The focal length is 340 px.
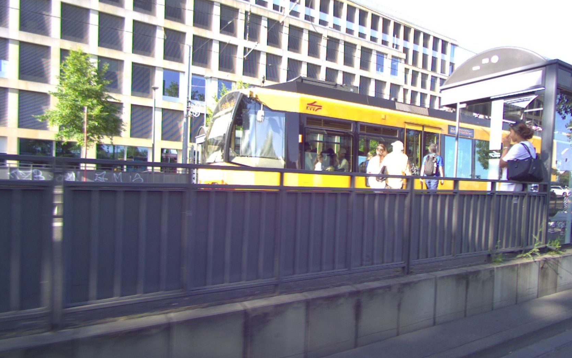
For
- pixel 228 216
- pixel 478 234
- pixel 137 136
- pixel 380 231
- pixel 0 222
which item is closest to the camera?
pixel 0 222

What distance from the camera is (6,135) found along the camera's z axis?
91.9 ft

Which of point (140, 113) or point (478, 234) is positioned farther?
point (140, 113)

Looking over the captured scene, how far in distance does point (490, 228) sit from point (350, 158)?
4943 mm

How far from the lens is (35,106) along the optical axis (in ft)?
95.3

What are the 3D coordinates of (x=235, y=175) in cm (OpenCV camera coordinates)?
(-112, -7, 756)

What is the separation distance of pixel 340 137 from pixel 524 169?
307 inches

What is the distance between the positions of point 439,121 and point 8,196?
425 inches

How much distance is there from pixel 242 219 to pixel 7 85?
3431 centimetres

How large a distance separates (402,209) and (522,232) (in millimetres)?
2266

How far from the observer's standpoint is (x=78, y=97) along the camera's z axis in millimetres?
23607

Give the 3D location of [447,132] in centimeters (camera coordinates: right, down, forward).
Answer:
(512, -143, 1063)

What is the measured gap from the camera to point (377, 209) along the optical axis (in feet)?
10.1

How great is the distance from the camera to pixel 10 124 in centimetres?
2809

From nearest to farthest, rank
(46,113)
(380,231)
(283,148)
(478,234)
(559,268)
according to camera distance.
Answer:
1. (380,231)
2. (478,234)
3. (559,268)
4. (283,148)
5. (46,113)

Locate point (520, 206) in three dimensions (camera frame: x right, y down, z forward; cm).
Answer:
(304, 35, 428)

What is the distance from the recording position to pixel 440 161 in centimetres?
840

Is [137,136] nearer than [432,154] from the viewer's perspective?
No

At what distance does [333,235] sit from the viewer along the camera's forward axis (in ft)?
9.39

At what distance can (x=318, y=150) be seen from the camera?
10.3 m

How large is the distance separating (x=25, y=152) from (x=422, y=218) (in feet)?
10.6

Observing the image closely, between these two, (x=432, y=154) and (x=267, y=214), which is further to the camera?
(x=432, y=154)

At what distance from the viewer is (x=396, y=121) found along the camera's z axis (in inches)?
378
